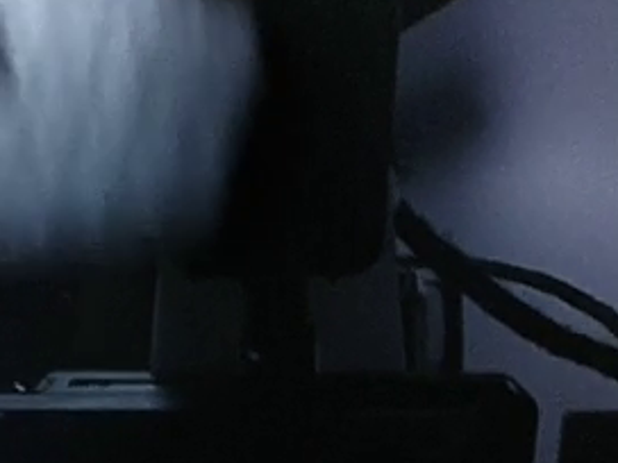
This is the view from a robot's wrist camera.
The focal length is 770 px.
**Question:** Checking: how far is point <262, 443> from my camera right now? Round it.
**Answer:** I'd estimate 6cm.

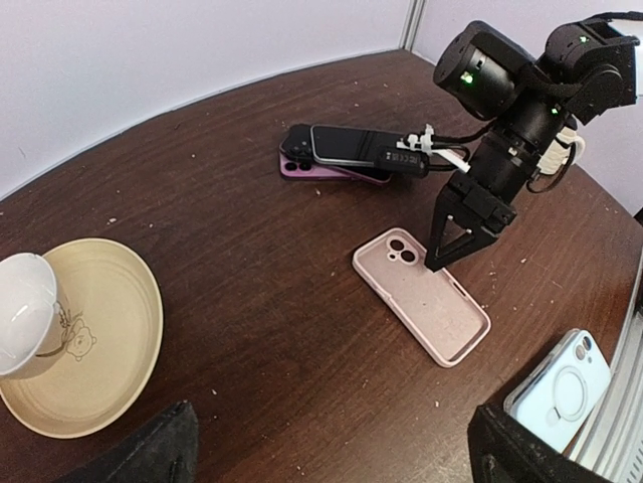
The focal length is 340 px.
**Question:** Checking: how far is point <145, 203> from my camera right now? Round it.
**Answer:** I'd estimate 36cm.

